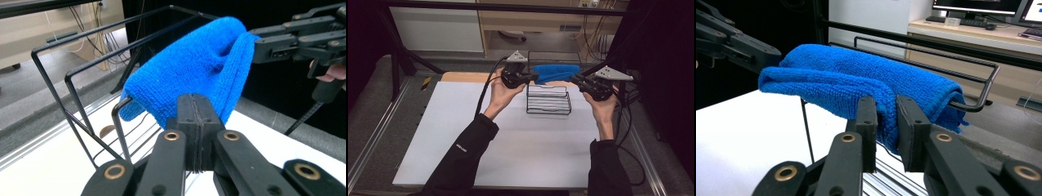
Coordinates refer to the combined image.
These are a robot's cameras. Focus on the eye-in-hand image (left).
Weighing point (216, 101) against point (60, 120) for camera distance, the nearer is point (216, 101).
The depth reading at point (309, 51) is 15.9 centimeters.
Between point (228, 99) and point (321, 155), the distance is 41.1 centimeters.
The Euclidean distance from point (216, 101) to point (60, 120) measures 131.7 centimeters.
